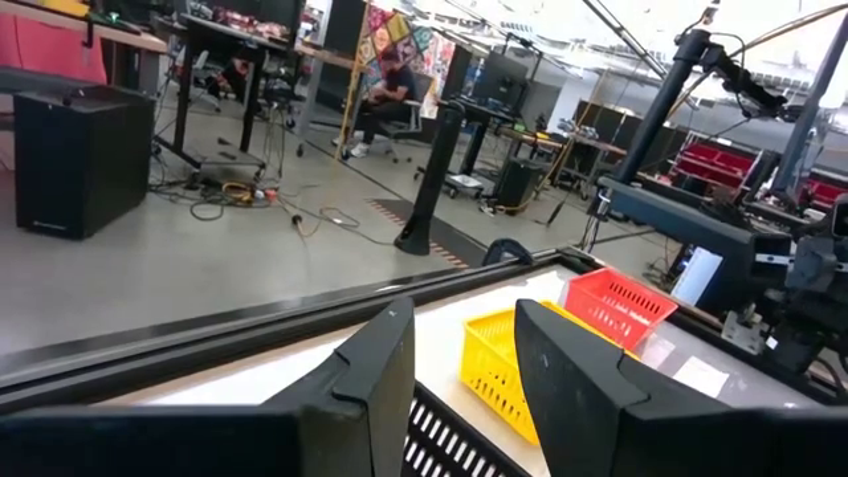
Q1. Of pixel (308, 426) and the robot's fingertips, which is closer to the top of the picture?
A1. the robot's fingertips

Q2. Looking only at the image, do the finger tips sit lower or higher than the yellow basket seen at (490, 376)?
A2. higher

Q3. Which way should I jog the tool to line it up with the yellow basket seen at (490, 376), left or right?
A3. right

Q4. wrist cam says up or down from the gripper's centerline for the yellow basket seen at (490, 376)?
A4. down

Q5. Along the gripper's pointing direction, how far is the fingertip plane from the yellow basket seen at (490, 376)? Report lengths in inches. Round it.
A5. 8

